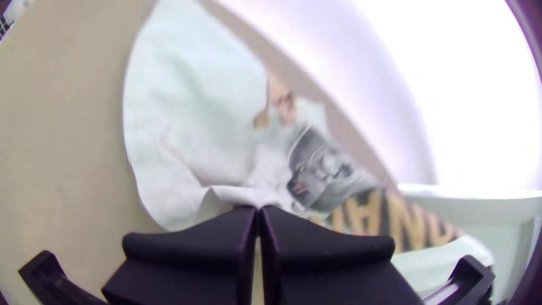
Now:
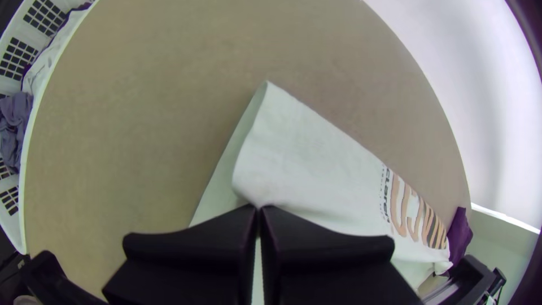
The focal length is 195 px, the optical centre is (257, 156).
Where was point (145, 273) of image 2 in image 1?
on the gripper
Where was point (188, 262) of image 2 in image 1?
on the gripper
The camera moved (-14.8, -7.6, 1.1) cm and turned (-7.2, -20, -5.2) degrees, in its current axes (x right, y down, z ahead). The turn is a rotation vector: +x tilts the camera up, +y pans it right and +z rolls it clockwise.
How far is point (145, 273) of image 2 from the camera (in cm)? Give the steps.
In image 1: it moves with the camera, so can't triangulate
Depth by eye ≈ 3.5 cm
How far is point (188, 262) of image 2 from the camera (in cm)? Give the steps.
In image 1: it moves with the camera, so can't triangulate
Depth by eye ≈ 3.8 cm
